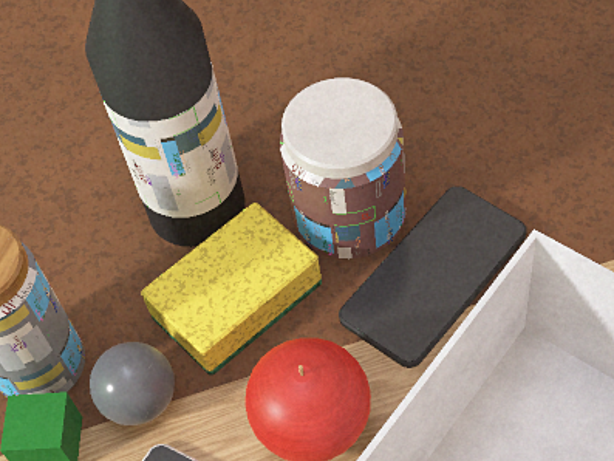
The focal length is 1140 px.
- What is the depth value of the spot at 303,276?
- 811 mm.
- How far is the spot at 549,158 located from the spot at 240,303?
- 273 mm.
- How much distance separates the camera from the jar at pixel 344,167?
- 756 mm.
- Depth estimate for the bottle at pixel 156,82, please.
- 716 mm.
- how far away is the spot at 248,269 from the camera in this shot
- 809 mm.
